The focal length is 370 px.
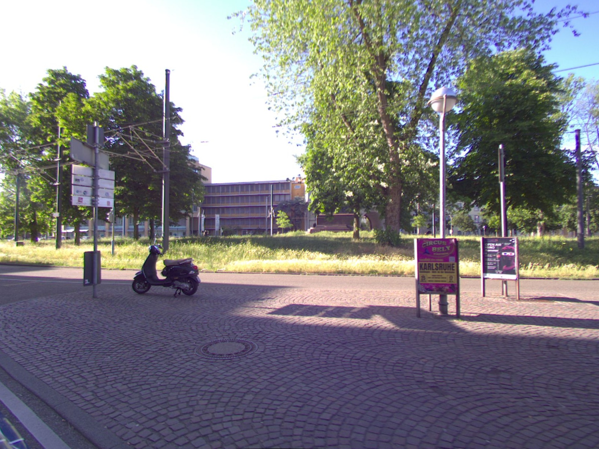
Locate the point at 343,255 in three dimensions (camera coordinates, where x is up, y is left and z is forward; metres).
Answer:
(-1.57, -2.25, 19.36)

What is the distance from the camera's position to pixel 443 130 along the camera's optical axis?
247 inches

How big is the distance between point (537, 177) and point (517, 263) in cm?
2053

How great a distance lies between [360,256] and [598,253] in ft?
36.7

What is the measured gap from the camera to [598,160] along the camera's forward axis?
25071mm

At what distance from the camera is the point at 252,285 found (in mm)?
11087

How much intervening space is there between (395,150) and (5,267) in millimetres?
22052

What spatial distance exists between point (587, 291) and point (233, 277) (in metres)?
10.9

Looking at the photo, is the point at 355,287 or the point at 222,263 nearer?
the point at 355,287

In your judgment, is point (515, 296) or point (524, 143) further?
point (524, 143)

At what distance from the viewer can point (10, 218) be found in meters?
38.4

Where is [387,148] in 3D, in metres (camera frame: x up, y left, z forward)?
(4.04, -4.79, 20.67)

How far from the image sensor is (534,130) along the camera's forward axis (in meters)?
26.0

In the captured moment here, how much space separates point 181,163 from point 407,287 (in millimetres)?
19510

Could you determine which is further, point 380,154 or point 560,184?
point 560,184

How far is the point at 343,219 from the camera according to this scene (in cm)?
4675

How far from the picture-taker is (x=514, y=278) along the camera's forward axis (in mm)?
7870

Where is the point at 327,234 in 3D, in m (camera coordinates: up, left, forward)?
(-1.14, -3.17, 43.47)

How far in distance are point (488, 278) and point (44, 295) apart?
10.6 m

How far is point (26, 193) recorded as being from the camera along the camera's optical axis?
35.8m

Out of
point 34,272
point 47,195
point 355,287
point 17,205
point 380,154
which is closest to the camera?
point 355,287

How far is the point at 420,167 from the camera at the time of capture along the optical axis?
18.9 metres

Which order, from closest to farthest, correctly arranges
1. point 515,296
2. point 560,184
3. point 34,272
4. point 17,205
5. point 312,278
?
point 515,296 < point 312,278 < point 34,272 < point 560,184 < point 17,205
